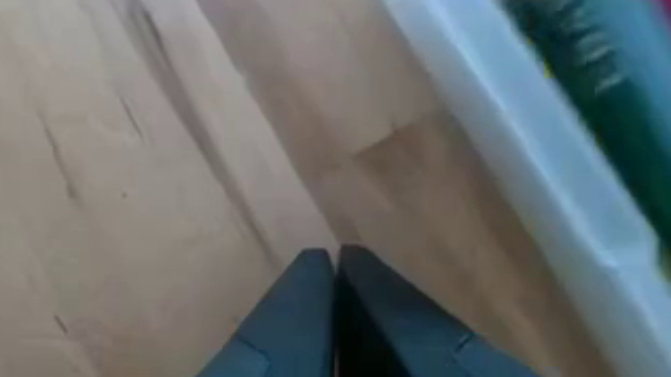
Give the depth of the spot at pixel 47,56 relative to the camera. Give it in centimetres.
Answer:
11.2 cm.
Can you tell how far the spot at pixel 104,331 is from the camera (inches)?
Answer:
It's 4.2 in away.
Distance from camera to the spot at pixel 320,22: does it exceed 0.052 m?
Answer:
yes
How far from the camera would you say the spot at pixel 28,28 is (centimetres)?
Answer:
The spot at pixel 28,28 sits about 11.3 cm away.
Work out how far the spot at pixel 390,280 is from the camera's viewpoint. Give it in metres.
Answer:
The camera is 0.092 m from the spot at pixel 390,280.
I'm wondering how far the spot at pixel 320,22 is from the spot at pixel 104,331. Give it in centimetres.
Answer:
Best guess: 6.2 cm.
